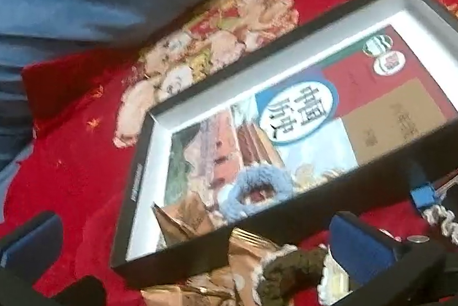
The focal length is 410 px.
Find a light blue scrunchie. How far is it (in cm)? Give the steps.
Position in the image: (259, 176)
Edge pixels: (220, 203), (288, 173)
Apparent size = sqrt((288 - 220)**2 + (203 - 173)**2) = 74 px
True size ~ 5.7 cm
Depth = focal length * true size / apparent size = 410 * 5.7 / 74 = 31.6 cm
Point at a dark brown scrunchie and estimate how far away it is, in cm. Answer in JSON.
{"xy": [296, 271], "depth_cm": 22.5}
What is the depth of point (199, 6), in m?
0.723
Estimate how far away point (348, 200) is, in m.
0.246
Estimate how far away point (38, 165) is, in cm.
62.1
